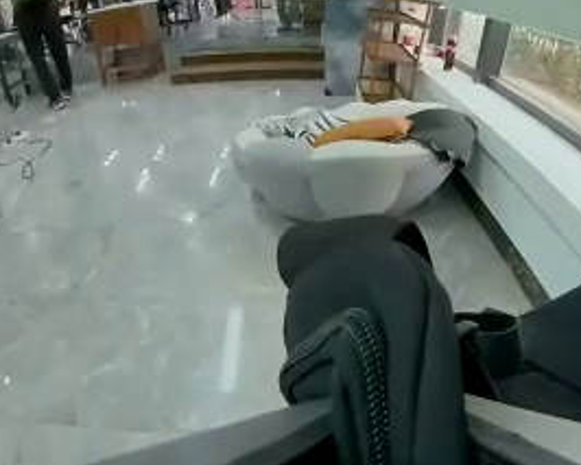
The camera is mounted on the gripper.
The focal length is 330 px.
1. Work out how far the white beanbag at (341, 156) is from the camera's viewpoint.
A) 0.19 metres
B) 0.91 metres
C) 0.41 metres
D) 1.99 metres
B
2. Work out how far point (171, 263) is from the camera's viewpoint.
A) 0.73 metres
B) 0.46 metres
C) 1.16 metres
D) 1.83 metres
C
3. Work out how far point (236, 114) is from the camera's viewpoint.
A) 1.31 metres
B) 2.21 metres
B
